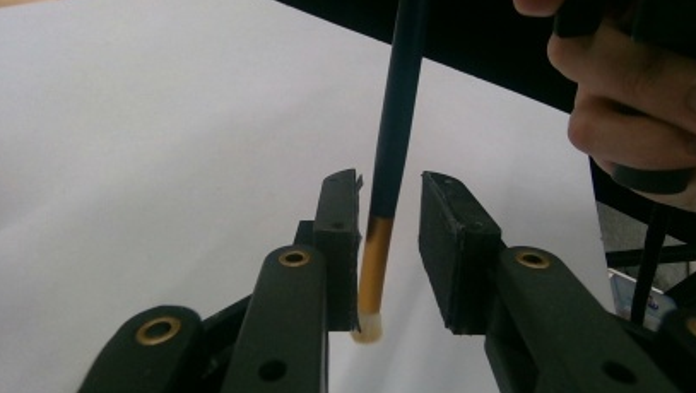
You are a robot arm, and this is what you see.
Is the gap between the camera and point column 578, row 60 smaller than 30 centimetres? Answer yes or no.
yes
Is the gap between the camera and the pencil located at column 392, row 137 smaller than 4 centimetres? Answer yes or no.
no
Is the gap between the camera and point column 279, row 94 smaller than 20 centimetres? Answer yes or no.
no
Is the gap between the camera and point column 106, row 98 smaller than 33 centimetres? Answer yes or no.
yes
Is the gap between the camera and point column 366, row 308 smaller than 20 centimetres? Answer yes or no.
yes
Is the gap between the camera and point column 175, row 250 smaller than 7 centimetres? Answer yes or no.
no
